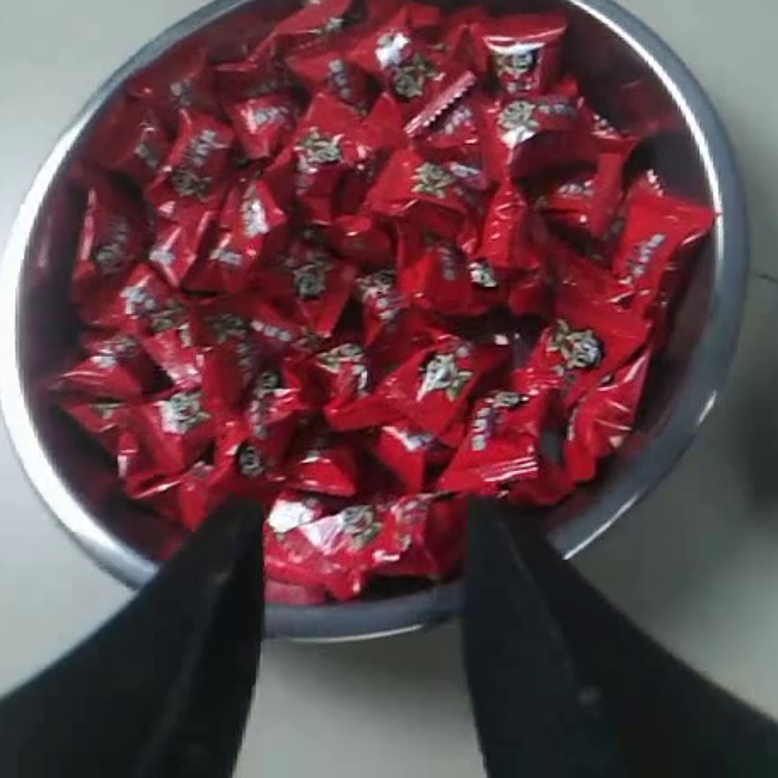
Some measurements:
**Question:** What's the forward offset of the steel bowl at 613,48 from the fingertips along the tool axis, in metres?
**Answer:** 0.187 metres

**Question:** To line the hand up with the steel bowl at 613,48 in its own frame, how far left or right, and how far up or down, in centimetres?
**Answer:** 8.2 centimetres to the right and 6.2 centimetres up

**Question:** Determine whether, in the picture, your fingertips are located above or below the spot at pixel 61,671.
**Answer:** above

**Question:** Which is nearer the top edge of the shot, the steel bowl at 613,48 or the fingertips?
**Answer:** the steel bowl at 613,48

